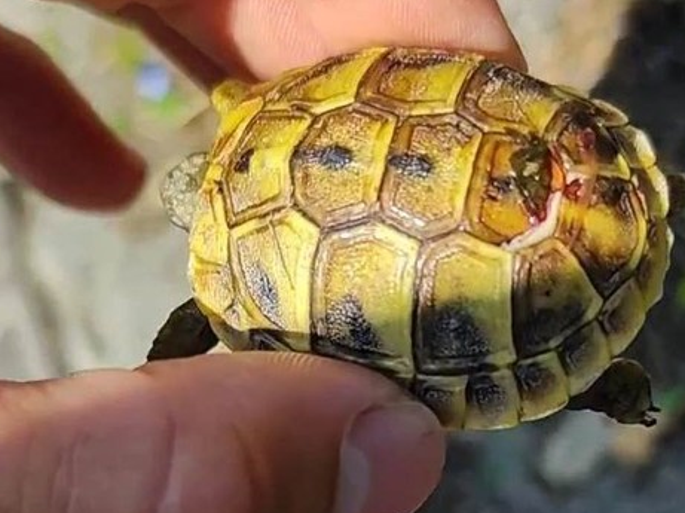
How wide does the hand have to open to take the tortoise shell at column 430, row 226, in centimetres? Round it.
3 centimetres, roughly.
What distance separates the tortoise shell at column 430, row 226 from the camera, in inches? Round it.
Somewhere near 8 inches.
